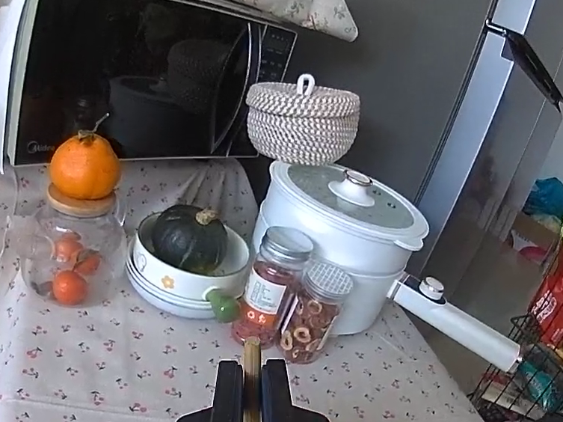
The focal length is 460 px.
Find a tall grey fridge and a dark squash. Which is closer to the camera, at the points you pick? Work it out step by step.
Tall grey fridge: pixel (476, 11), depth ≈ 65.9 cm
Dark squash: pixel (185, 234), depth ≈ 56.2 cm
Depths: 56.2 < 65.9
Closer: dark squash
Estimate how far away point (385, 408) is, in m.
0.543
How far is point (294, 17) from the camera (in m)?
0.663
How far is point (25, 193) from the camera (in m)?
0.592
